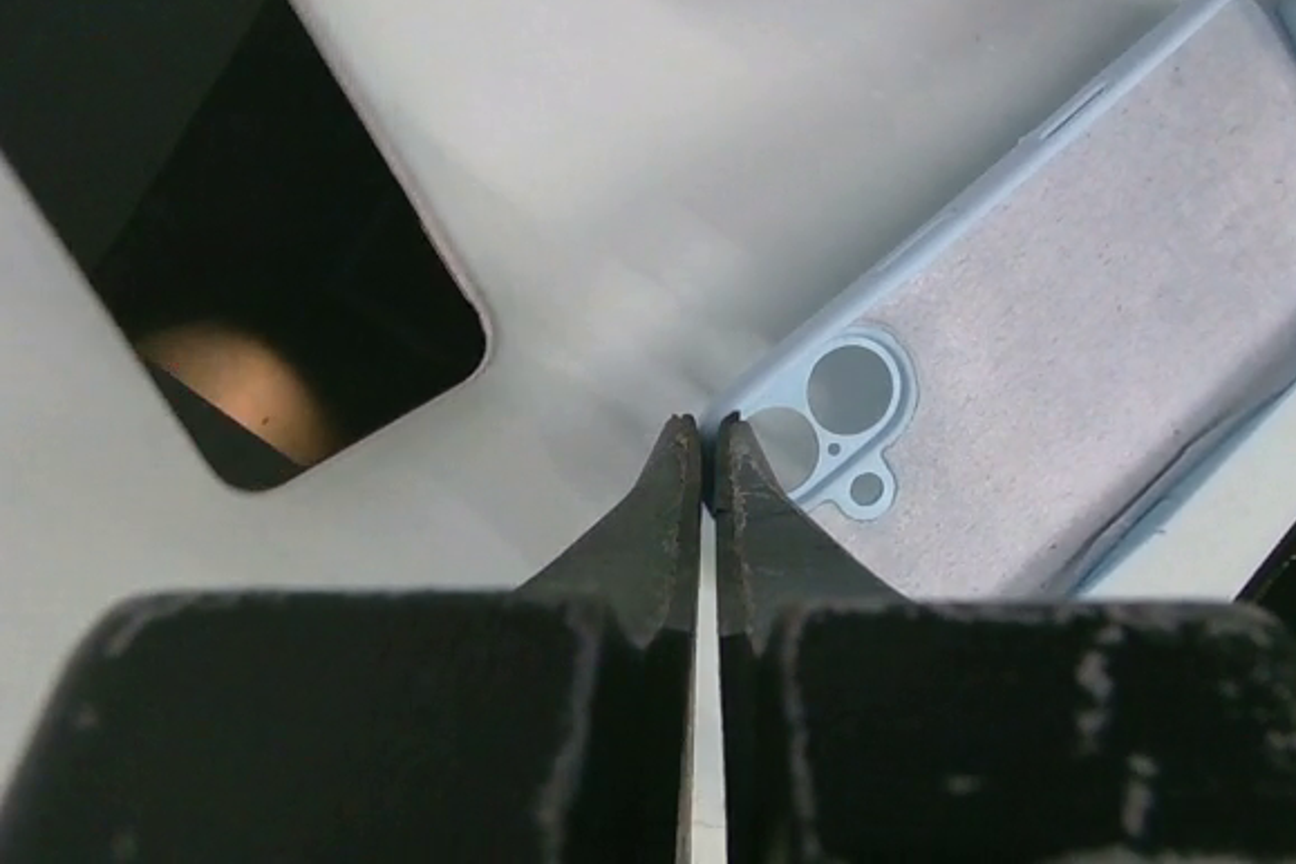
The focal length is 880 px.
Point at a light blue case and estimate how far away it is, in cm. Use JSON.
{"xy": [1021, 388], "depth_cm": 18.8}
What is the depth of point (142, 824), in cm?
2.9
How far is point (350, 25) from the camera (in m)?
0.183
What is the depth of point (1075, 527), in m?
0.194
